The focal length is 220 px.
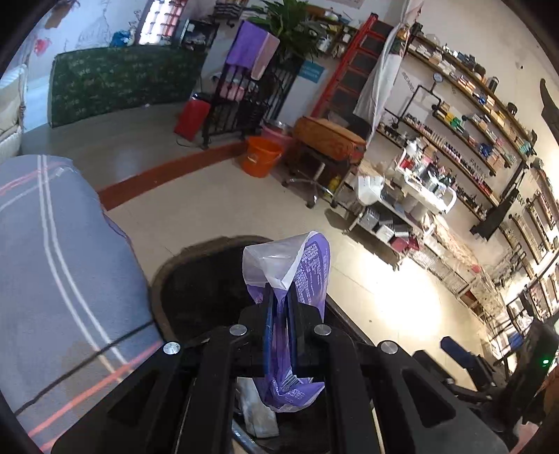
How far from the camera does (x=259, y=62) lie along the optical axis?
3.781 ft

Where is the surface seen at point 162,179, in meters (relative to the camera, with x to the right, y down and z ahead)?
(-0.729, -0.343, 1.160)

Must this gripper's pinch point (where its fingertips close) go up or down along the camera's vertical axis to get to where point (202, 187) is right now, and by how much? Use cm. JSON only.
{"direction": "up", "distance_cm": 34.1}

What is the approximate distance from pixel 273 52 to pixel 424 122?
4.543ft

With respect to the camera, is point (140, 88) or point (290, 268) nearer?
point (290, 268)

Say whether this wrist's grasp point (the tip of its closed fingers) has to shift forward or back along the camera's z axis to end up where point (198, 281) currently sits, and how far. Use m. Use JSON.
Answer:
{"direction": "forward", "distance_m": 0.141}

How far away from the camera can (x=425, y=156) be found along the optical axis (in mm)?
1210

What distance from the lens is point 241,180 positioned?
153.3 cm

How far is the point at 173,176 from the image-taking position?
4.060ft

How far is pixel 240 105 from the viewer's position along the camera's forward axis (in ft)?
4.77

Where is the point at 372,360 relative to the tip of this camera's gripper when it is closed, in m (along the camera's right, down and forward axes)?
(0.035, 0.012, -0.066)

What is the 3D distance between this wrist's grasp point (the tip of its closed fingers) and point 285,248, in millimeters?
27

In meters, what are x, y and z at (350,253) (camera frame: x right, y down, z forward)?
(0.479, 0.127, 1.409)

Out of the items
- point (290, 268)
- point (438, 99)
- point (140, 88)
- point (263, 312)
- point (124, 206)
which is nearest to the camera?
point (263, 312)

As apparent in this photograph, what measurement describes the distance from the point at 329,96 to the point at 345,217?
1087 mm

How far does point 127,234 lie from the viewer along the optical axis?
840 mm

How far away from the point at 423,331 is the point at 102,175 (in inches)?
86.85

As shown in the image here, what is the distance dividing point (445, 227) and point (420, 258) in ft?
1.32

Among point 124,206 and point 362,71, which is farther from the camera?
point 362,71

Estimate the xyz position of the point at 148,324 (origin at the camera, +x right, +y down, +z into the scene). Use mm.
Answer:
(-117, 79, 152)

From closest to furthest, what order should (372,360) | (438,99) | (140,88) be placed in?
(372,360)
(438,99)
(140,88)

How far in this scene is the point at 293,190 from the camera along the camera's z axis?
68.22 inches

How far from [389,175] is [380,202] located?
1.041ft

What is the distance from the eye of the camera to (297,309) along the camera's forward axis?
93 millimetres

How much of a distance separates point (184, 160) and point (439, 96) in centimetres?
214.0

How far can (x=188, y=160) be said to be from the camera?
4.176 ft

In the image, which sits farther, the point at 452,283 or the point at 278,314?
the point at 452,283
